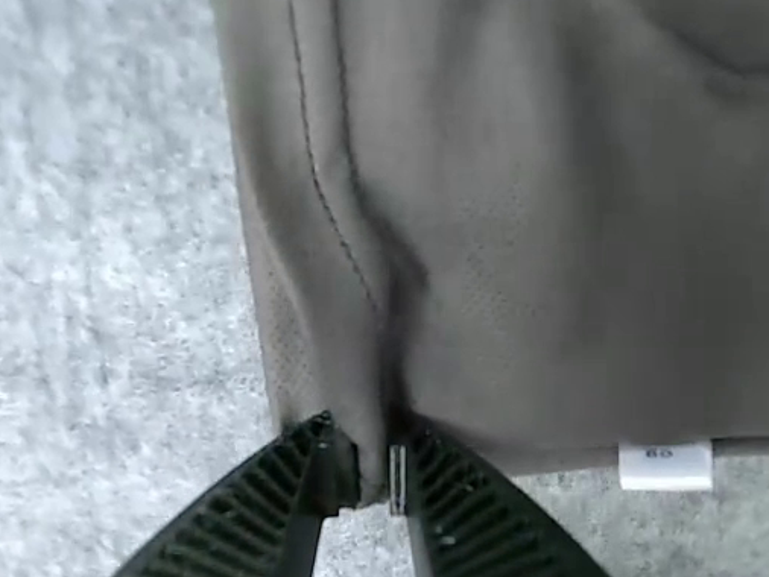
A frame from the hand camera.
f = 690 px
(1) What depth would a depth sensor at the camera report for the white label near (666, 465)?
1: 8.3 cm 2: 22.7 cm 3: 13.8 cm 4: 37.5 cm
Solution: 3
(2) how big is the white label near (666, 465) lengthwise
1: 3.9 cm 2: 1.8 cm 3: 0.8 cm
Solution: 2
